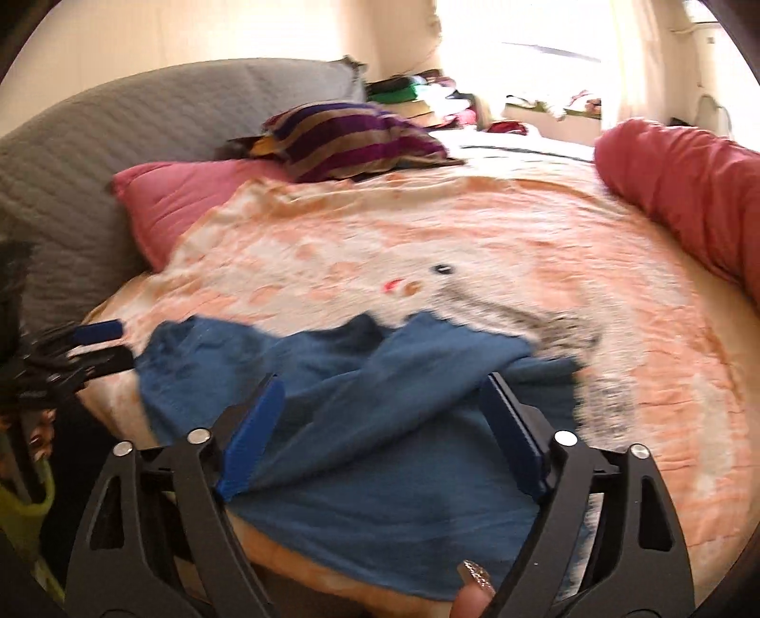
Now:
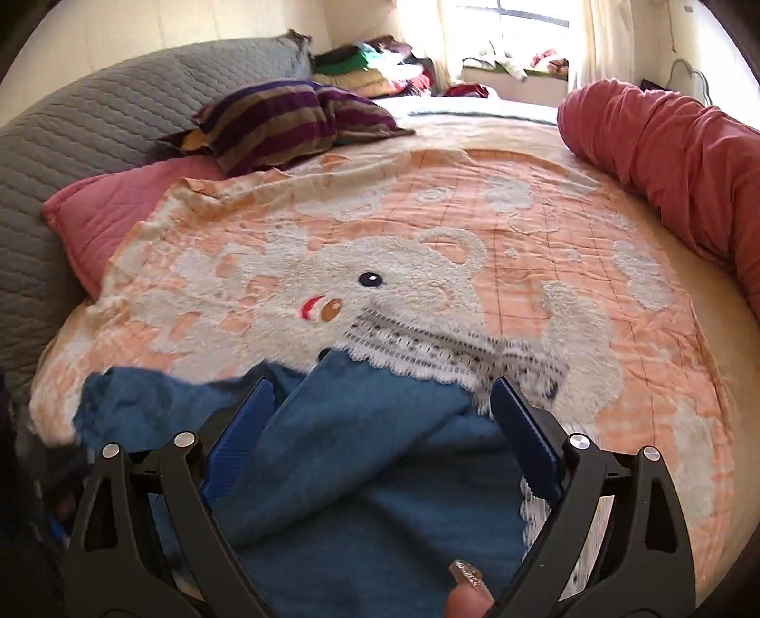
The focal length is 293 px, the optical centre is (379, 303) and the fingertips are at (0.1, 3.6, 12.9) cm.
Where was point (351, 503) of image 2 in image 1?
[443, 422]
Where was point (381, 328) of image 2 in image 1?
[458, 300]
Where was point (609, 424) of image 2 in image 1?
[637, 379]
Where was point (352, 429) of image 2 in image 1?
[447, 361]
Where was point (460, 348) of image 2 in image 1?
[521, 317]
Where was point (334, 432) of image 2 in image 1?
[432, 362]
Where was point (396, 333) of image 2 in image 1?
[471, 304]
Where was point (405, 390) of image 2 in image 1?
[482, 339]
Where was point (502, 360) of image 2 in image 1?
[555, 323]
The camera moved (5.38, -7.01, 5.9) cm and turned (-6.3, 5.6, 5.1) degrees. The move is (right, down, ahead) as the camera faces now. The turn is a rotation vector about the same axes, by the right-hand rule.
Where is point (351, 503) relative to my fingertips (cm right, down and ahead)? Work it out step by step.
Same point in image 1: (443, 422)
Lens distortion: too large to triangulate
Estimated depth ≈ 16.4 cm
Right of the camera ≈ -1.9 cm
Down from the camera ≈ 13.5 cm
Offset = (right, down, depth) - fingertips = (-1.9, 13.5, 16.4) - (0.1, 3.6, 12.9) = (-2.0, 9.9, 3.5) cm
Between the fingers? no
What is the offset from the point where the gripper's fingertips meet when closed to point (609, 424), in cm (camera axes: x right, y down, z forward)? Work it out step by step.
Same point in image 1: (637, 379)
Lens distortion: too large to triangulate
Estimated depth ≈ 17.4 cm
Right of the camera ≈ 19.4 cm
Down from the camera ≈ 10.2 cm
Offset = (right, down, depth) - fingertips = (19.4, 10.2, 17.4) - (0.1, 3.6, 12.9) = (19.3, 6.6, 4.5) cm
Between the fingers? no
